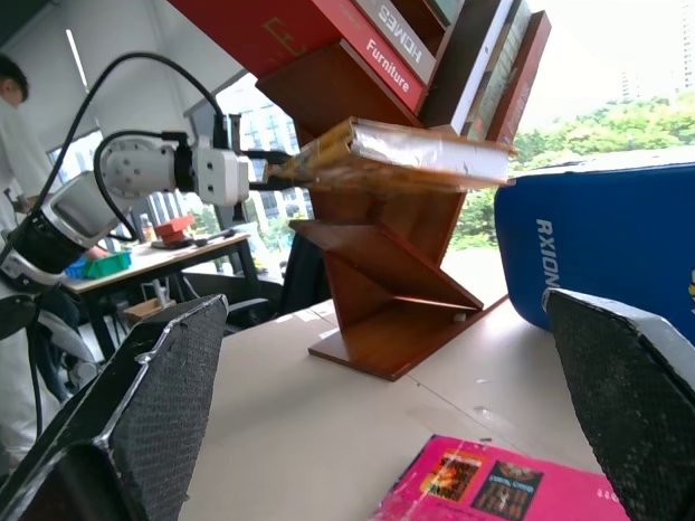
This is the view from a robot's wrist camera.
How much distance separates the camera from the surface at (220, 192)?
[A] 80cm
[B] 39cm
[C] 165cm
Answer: B
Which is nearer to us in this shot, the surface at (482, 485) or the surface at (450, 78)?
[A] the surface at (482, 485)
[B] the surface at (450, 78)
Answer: A
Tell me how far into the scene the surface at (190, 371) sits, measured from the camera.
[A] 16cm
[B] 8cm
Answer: B
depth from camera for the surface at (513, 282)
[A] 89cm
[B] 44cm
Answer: B
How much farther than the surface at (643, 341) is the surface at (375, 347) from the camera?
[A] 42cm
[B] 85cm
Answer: A
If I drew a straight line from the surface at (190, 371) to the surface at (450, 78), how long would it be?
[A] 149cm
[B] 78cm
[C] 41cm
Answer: C
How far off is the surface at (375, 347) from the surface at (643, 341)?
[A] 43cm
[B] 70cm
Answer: A
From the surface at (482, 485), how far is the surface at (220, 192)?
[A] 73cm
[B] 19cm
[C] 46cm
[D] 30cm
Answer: D
